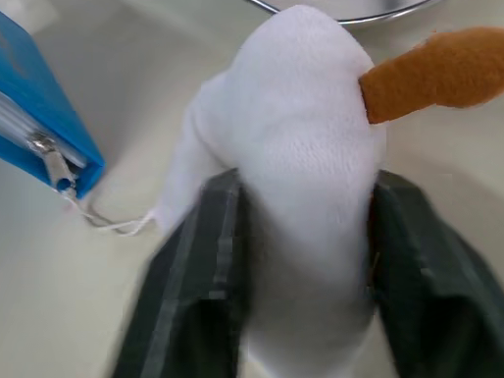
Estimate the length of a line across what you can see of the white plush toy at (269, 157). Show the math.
Physical size: about 8.1 cm
Opposite edges: (255, 360), (280, 13)
Size in the image = sqrt((280 - 255)^2 + (360 - 13)^2) = 348 px
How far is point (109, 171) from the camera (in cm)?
15.8
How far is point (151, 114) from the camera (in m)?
0.168
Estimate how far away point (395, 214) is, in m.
0.066
